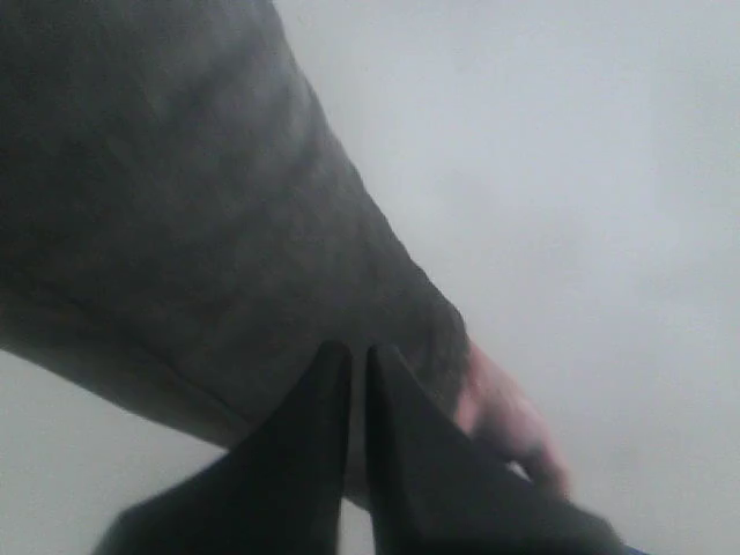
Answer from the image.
Operator: In this picture, how far from the camera is the point at (593,170)? Report lengths in m.
Robot: 0.534 m
Operator: Give the depth of the point at (478,127) relative to the camera. Report lengths in m.
Robot: 0.525 m
Operator: How far into the scene is the point at (723,306), counting from the camera? Report lengths in m.
Robot: 0.562 m
Operator: I need to know if the point at (45,457) is closer than 0.3 m to the camera. (yes/no)
Robot: no
Operator: In this picture, how far from the camera is the point at (727,155)? Report lengths in m.
Robot: 0.547 m
